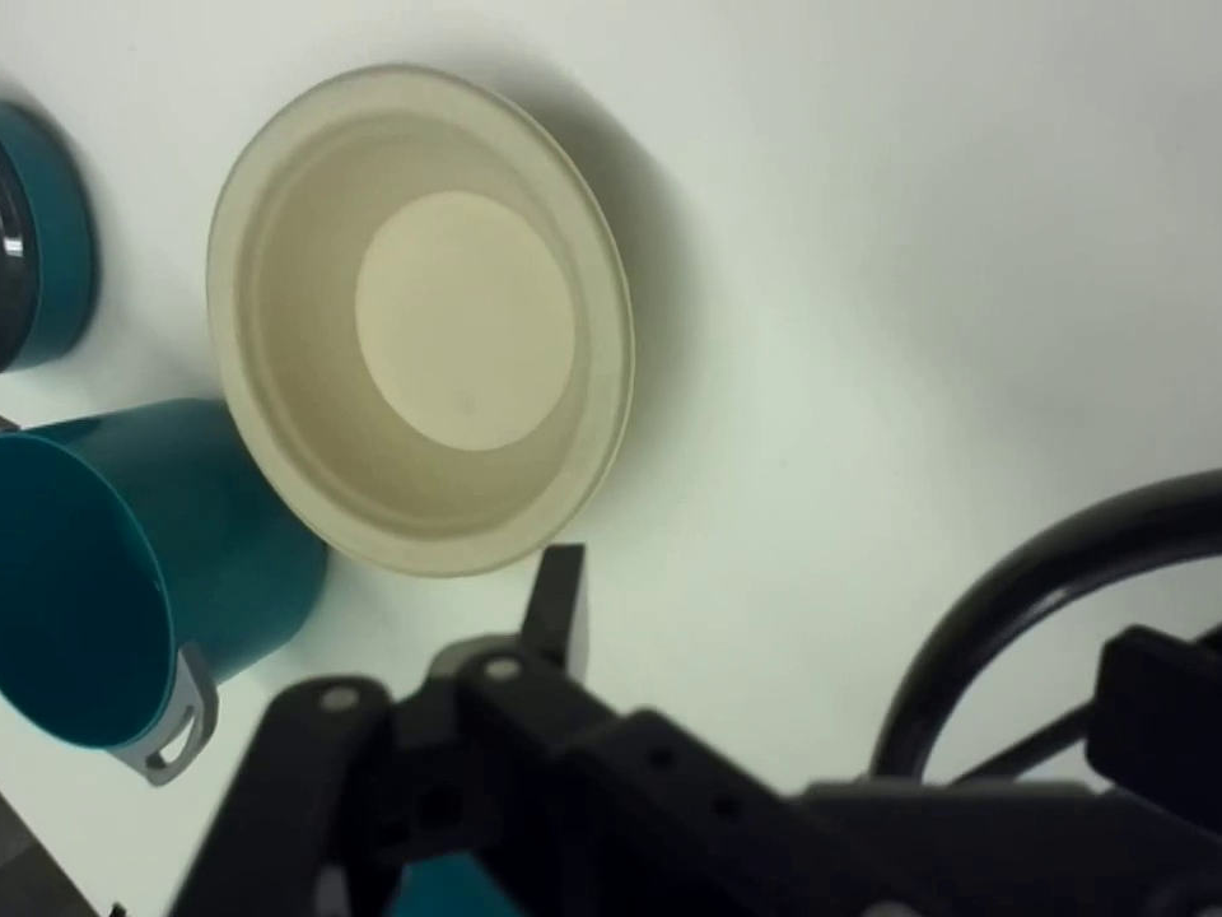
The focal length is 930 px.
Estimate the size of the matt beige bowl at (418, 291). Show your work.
Actual span ≈ 15.4 cm
Edge pixels: (379, 67), (463, 574)
Span in the image = √((463 − 379)² + (574 − 67)²) = 514 px
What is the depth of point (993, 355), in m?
0.260
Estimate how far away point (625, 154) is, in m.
0.286
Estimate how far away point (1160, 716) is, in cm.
13.6
